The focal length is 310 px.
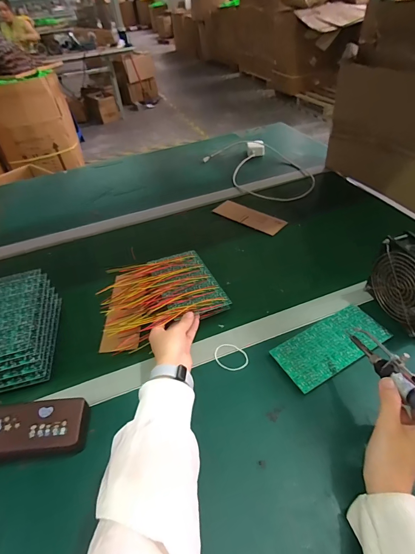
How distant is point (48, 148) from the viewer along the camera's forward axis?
7.686 ft

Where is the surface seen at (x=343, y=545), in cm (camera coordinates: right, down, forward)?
(13.9, 27.4, 31.9)

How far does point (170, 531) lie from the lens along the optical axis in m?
0.256

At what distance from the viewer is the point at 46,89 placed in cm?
213.4

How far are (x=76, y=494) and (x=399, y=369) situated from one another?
0.402m

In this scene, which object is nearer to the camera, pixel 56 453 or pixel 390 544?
pixel 390 544

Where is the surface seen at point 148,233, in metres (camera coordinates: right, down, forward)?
(-0.141, -0.104, 0.744)

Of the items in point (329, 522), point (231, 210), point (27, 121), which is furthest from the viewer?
point (27, 121)

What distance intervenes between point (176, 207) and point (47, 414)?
0.556 m

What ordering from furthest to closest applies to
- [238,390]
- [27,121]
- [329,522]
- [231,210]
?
[27,121], [231,210], [238,390], [329,522]

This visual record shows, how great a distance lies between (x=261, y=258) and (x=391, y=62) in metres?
0.515

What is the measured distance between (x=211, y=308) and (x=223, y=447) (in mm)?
207

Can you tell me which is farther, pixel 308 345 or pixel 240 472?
pixel 308 345

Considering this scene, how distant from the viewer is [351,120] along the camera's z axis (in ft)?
2.522

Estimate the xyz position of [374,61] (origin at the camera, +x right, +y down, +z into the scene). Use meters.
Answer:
(0.382, -0.492, 0.712)

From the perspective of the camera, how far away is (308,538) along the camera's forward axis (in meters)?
0.324

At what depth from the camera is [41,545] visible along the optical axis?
1.102 ft

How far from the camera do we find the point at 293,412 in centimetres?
41.7

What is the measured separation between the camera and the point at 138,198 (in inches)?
36.07

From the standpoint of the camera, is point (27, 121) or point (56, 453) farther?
point (27, 121)

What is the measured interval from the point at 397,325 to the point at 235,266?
30.0 cm

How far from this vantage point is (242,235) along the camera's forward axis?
0.718m

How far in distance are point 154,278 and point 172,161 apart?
1.933 ft
